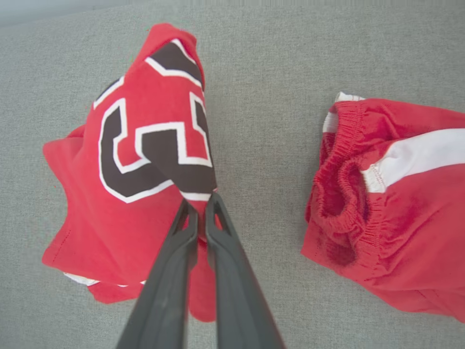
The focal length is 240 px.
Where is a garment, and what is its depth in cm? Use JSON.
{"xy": [411, 209], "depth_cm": 16.7}
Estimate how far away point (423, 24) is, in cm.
22.4
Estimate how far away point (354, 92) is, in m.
0.218
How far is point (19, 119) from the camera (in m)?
0.285
